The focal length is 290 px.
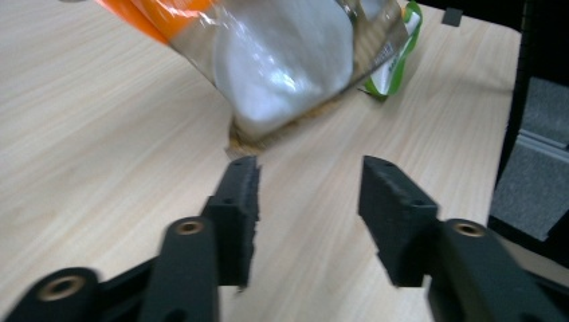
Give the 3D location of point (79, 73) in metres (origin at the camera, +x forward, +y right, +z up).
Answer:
(0.277, -0.196, 0.085)

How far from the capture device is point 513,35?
1.135 ft

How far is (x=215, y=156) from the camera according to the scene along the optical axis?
0.217 meters

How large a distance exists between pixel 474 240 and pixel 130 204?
19.1 centimetres

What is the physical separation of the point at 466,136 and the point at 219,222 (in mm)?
236

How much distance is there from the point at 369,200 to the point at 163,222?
0.140 m

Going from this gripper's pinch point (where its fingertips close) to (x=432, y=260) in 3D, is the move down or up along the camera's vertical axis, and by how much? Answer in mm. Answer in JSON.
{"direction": "down", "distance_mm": 18}

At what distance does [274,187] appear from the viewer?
7.96 inches

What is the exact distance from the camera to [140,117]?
0.241 m

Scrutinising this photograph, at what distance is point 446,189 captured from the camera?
0.204 m

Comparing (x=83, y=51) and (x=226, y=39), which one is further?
(x=83, y=51)

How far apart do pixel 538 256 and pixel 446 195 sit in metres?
0.150

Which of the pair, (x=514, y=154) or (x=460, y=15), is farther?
(x=514, y=154)

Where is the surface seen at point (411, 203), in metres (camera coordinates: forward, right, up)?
(0.073, 0.032, -0.011)

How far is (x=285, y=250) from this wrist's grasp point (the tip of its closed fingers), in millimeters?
77

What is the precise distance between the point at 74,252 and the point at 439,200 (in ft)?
0.765

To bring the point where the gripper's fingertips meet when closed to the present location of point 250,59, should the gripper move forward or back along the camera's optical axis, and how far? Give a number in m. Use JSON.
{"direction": "forward", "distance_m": 0.043}

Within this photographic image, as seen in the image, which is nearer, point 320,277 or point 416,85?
point 320,277

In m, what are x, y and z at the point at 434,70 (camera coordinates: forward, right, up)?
(0.295, 0.152, 0.093)

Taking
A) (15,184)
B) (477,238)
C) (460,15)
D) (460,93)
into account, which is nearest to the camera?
(477,238)

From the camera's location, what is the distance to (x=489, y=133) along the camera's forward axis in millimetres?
241

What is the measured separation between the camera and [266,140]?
0.748 feet

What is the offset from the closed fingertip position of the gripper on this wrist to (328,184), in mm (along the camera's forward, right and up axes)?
(91, 21, -9)

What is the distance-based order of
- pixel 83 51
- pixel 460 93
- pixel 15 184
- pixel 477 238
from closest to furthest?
pixel 477 238 < pixel 15 184 < pixel 460 93 < pixel 83 51

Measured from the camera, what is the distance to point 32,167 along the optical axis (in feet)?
0.679

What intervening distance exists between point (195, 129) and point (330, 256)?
0.469ft

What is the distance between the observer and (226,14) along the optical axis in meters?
0.146
